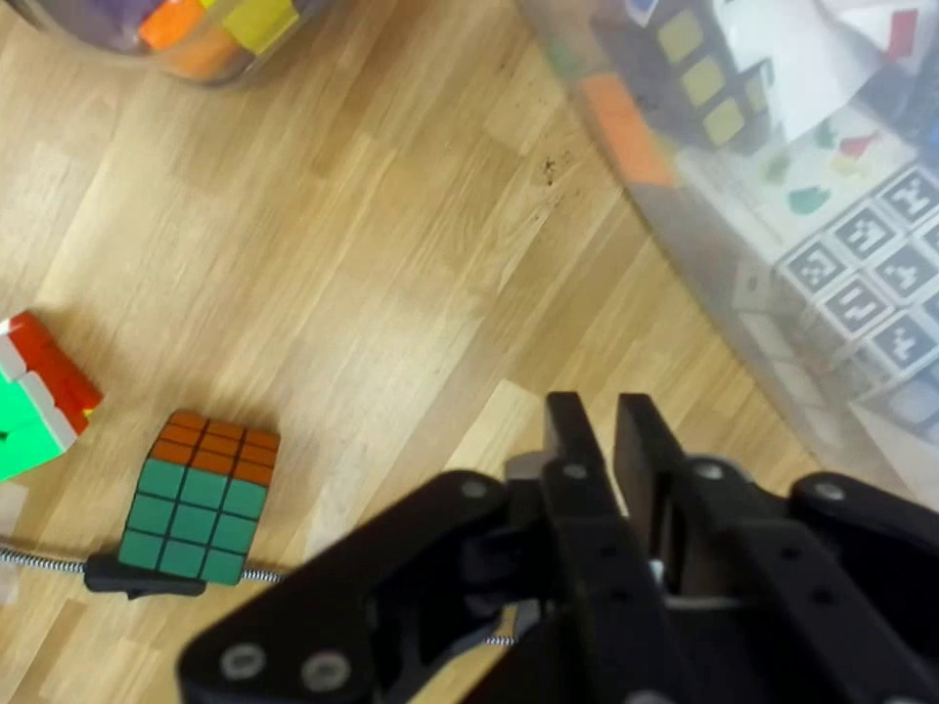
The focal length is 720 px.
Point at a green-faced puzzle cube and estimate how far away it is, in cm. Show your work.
Location: (204, 480)
Edge pixels: (178, 575), (219, 423)
Span in the image = sqrt((219 - 178)^2 + (575 - 423)^2) = 157 px
Real span: about 7.3 cm
Depth = focal length * real span / span in the image = 720 * 7.3 / 157 = 33.5 cm
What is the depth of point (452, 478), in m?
0.122
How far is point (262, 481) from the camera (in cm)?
32.9
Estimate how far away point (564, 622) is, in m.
0.091
